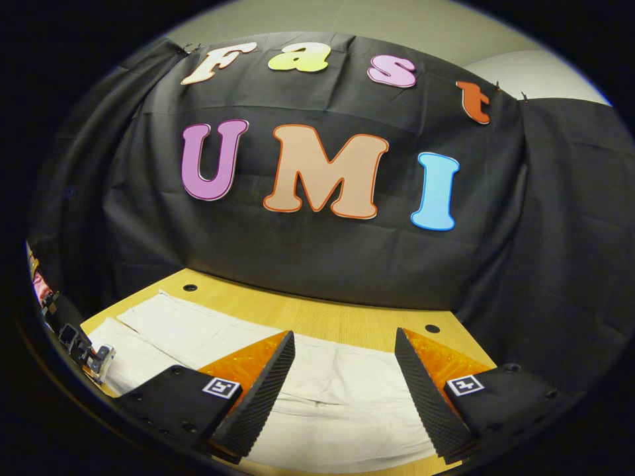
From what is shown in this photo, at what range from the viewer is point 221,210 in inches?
24.33

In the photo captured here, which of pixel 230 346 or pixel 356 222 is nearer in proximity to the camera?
pixel 230 346

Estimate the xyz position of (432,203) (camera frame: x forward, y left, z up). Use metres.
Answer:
(0.602, -0.369, 0.129)

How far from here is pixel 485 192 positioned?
581 mm

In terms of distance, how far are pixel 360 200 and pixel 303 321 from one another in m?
0.426

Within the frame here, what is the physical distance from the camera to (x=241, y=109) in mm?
533

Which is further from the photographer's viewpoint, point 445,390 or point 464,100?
point 464,100

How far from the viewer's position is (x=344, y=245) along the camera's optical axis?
0.625 metres

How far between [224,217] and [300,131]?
374 millimetres

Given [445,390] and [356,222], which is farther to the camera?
[356,222]

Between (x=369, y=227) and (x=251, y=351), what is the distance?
55.5 centimetres

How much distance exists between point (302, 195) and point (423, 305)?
1.952 ft

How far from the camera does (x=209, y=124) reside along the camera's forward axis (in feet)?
1.783

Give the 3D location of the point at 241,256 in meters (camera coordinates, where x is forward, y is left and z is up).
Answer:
(0.663, 0.253, -0.068)

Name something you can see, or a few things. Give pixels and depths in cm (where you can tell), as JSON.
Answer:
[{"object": "trousers", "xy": [338, 402], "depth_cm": 26.7}, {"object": "bench", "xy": [331, 317], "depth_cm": 58.0}, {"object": "black cloth wall", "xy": [556, 252]}]

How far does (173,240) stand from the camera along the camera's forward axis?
68.7cm

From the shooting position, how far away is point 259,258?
0.657 m

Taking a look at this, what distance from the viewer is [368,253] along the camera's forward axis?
2.062ft
